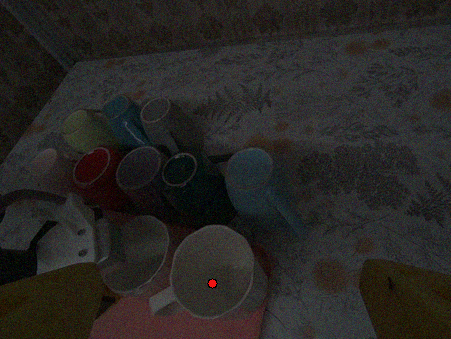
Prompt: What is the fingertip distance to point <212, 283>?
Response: Estimated at 24.2 centimeters.

